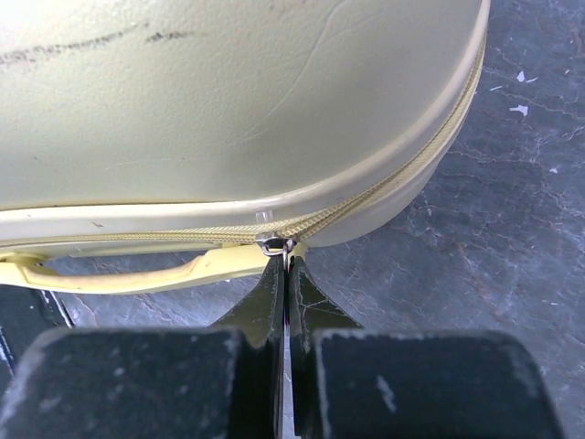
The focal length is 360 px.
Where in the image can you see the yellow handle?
(128, 283)

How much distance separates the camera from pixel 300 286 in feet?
0.349

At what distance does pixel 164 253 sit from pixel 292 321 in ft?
0.710

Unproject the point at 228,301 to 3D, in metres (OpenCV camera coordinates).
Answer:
(-0.046, 0.058, 0.257)

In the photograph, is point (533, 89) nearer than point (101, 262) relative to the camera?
Yes

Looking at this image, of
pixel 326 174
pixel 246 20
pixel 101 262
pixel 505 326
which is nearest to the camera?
pixel 246 20

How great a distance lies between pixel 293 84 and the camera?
74 mm

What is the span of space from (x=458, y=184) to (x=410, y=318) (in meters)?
0.093

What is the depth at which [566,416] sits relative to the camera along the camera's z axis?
19.0 cm

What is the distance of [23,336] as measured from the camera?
29.5cm

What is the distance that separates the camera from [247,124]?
8.1 centimetres

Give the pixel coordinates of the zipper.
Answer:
(373, 192)

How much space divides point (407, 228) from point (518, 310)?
3.14 inches

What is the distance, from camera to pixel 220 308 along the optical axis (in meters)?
0.258

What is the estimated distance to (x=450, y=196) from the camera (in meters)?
0.234

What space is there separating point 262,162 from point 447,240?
0.572 ft

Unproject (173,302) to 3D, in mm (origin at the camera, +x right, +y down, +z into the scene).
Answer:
(-90, 62, 269)

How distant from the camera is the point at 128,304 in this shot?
0.916 ft

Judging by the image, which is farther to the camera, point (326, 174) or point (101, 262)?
point (101, 262)
